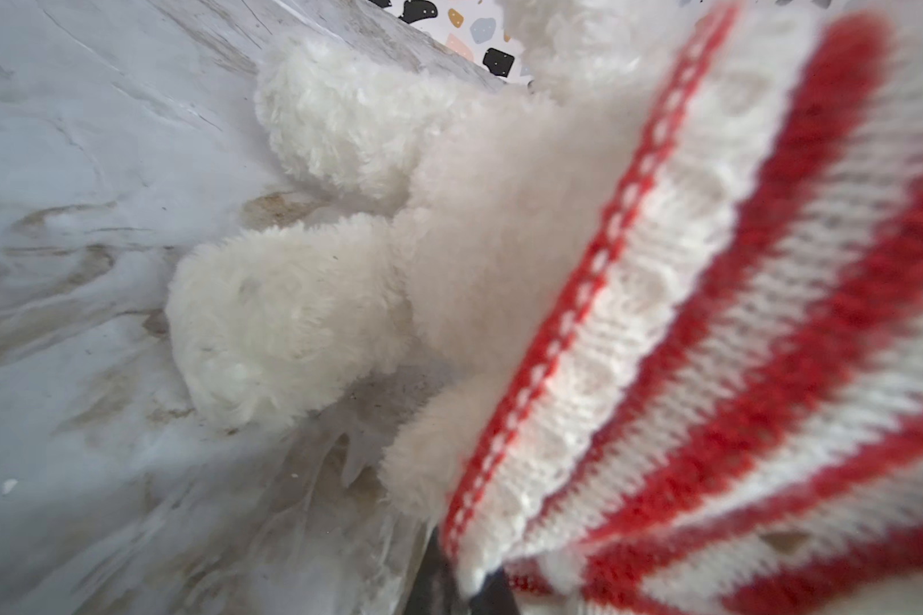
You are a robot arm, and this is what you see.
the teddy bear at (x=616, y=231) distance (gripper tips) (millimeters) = 80
